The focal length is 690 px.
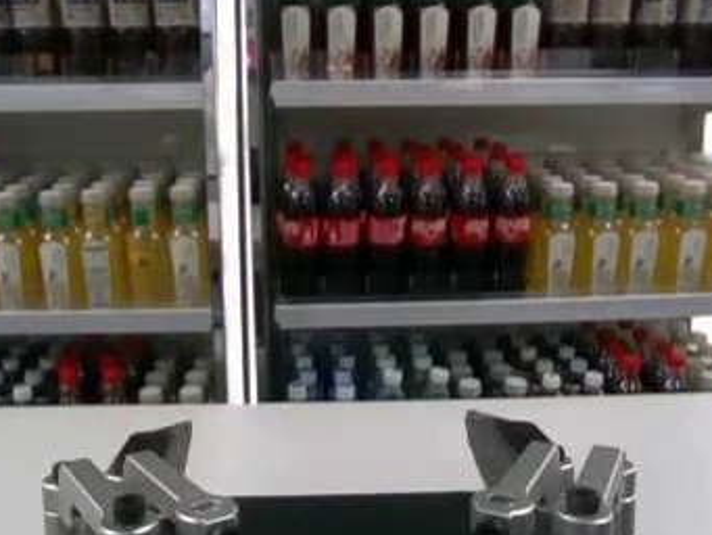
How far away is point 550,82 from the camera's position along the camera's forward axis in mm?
1106

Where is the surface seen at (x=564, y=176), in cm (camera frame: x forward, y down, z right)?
(125.5, -16.1, 36.8)

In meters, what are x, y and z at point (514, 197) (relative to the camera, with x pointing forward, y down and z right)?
(1.152, -0.114, 0.257)

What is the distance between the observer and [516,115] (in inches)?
57.33

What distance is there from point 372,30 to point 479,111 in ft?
1.297

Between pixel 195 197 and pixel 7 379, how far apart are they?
0.496 meters

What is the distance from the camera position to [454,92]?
1.107m

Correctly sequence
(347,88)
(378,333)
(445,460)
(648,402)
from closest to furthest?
1. (445,460)
2. (648,402)
3. (347,88)
4. (378,333)

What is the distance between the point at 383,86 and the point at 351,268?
0.971 feet

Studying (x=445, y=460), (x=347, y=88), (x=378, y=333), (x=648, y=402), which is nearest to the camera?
(x=445, y=460)

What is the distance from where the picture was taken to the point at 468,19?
1118mm

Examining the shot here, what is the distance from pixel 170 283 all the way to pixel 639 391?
0.823 m

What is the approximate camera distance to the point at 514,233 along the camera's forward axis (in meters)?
1.161

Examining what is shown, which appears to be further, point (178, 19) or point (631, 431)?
point (178, 19)

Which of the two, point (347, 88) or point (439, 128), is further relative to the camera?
point (439, 128)

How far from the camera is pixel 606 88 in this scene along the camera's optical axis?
3.676ft

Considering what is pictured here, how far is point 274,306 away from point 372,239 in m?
0.195

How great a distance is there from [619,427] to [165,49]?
879mm

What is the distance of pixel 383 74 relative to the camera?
3.688ft

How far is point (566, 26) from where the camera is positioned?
113.9cm

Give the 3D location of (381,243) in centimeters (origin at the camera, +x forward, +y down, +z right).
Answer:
(115.0, -3.9, 3.9)

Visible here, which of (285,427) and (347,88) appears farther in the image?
(347,88)

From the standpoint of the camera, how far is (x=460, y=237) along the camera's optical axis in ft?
3.791
